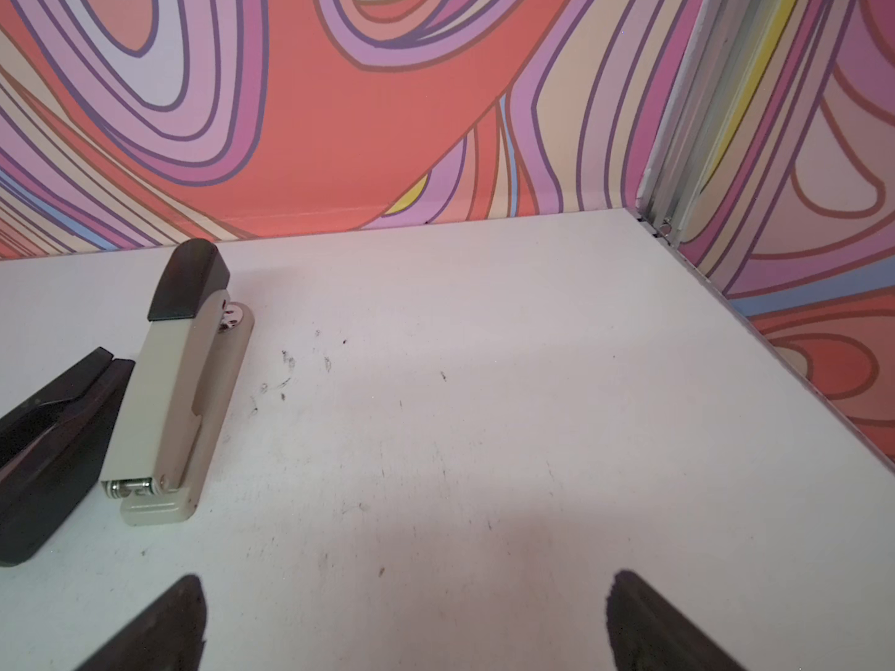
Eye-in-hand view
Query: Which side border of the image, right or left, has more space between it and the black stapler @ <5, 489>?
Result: Right
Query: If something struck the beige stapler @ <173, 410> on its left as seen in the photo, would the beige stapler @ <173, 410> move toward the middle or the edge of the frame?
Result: The middle
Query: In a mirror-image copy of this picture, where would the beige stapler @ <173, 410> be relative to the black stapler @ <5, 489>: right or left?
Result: Left
